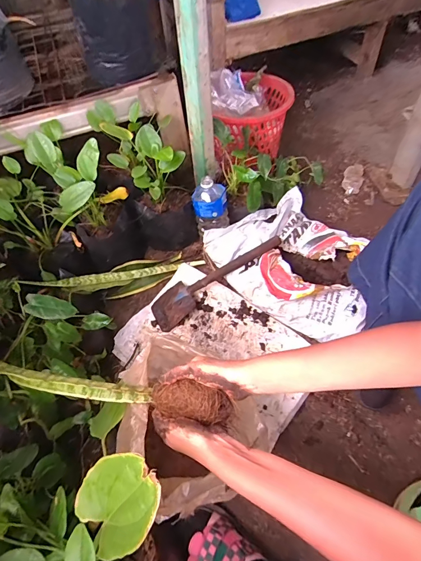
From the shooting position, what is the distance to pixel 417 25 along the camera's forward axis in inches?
63.59

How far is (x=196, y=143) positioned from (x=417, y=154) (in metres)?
0.627

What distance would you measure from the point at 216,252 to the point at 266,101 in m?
0.523

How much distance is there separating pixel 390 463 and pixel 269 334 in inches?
13.95

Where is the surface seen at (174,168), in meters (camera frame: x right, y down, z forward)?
(-0.088, -0.271, 0.815)

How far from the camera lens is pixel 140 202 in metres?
0.943

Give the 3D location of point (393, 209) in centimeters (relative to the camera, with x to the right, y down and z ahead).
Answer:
(56.8, -22.1, 104.9)

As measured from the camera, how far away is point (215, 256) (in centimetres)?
93.2

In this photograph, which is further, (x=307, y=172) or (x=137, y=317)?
(x=307, y=172)

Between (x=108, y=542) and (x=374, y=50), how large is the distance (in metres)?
1.729

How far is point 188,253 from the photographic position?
0.984 metres

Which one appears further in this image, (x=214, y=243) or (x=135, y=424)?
(x=214, y=243)

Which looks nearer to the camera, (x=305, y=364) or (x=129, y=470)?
(x=129, y=470)

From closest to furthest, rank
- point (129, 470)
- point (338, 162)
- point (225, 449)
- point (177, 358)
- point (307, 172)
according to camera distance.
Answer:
point (129, 470), point (225, 449), point (177, 358), point (307, 172), point (338, 162)

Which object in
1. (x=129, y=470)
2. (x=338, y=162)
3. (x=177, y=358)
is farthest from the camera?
(x=338, y=162)

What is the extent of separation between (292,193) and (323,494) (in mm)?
851

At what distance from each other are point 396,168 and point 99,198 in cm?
88.6

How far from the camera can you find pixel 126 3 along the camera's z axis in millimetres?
813

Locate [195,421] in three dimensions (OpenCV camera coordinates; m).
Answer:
(-0.020, 0.186, 0.444)

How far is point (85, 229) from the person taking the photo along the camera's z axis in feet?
2.911

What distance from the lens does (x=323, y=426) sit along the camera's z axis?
0.712m

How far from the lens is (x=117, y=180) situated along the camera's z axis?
1009 mm

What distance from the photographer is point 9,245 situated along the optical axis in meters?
0.858
